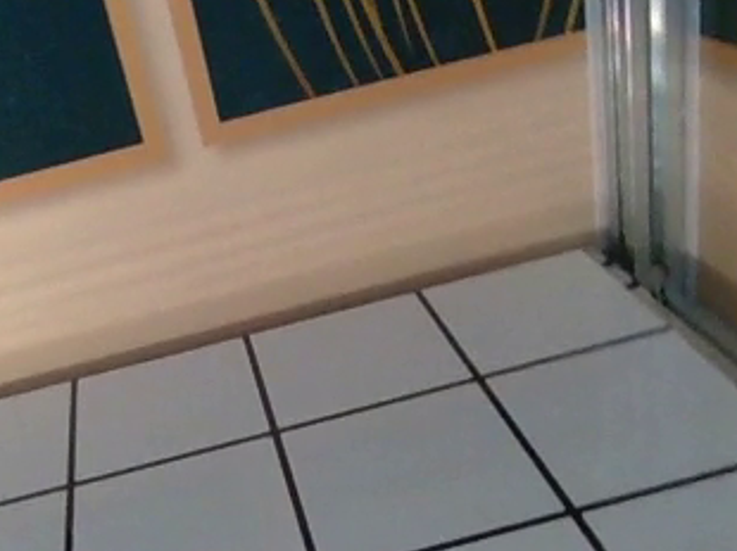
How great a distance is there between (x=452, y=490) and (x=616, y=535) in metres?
0.066

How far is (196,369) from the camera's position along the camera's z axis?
1.649ft

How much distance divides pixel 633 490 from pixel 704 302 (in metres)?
0.229

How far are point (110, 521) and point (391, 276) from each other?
0.789ft

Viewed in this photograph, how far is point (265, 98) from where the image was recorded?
0.516 metres

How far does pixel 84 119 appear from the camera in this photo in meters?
0.492

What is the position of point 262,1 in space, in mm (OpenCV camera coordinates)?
(-56, -144, 496)

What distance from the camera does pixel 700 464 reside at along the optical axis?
39.0cm

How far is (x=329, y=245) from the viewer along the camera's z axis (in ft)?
1.826

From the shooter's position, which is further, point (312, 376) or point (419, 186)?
point (419, 186)

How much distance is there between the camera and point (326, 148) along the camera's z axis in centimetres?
53.5

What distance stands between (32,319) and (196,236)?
0.107 metres

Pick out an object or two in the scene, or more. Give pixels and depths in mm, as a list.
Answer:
- metal corner post (645, 1): 527 mm

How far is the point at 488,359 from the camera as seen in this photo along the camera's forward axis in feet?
1.559

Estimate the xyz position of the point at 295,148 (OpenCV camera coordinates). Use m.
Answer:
(-0.042, -0.071, 0.530)

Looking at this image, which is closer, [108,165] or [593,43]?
[108,165]

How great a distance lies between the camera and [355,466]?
0.414 metres

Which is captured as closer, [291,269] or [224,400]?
[224,400]
